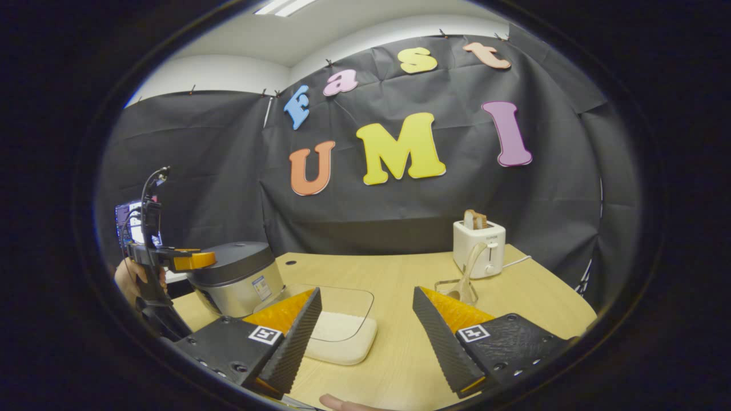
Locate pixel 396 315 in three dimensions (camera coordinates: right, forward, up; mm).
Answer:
(77, 385, -244)

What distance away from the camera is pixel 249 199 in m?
0.944

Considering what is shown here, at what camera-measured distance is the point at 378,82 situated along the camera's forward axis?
68.5 cm

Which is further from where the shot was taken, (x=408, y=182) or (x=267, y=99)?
(x=267, y=99)

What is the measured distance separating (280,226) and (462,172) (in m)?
0.957

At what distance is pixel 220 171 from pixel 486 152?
1425mm

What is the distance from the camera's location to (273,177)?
938mm

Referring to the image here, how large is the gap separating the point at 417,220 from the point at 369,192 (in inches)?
9.32

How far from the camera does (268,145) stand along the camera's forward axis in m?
0.945

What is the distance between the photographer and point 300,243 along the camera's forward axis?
3.212ft

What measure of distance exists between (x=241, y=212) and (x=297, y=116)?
704 millimetres

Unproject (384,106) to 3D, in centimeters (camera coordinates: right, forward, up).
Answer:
(9.2, 69.9, 59.5)

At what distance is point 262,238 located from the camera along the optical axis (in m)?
0.982

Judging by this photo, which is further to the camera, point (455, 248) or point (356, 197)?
point (356, 197)

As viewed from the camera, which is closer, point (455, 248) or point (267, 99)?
point (455, 248)

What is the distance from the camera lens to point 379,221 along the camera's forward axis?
0.789 m

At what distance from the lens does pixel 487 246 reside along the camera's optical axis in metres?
0.421
